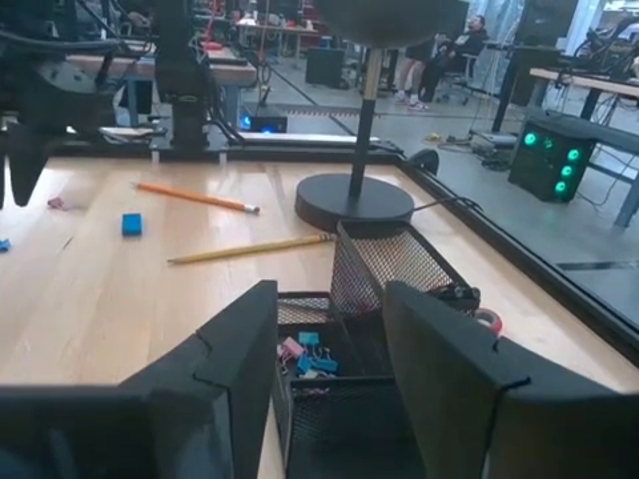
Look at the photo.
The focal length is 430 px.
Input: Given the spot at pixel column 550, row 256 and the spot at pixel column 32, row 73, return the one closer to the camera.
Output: The spot at pixel column 32, row 73
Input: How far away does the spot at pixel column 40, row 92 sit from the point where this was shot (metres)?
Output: 0.30 m
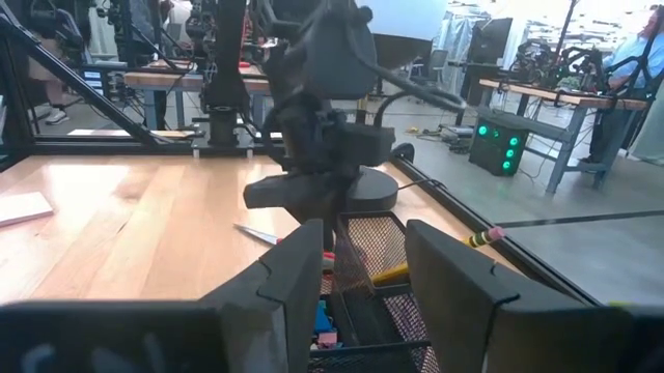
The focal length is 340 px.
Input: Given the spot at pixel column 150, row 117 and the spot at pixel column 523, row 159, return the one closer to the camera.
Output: The spot at pixel column 150, row 117
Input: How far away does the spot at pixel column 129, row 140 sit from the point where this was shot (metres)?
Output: 0.69 m
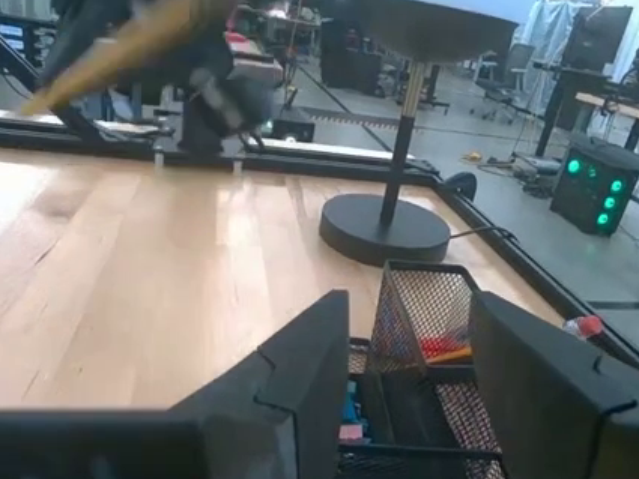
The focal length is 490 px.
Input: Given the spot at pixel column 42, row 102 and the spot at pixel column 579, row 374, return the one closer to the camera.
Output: The spot at pixel column 579, row 374
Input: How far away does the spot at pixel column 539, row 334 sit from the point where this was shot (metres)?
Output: 0.08 m
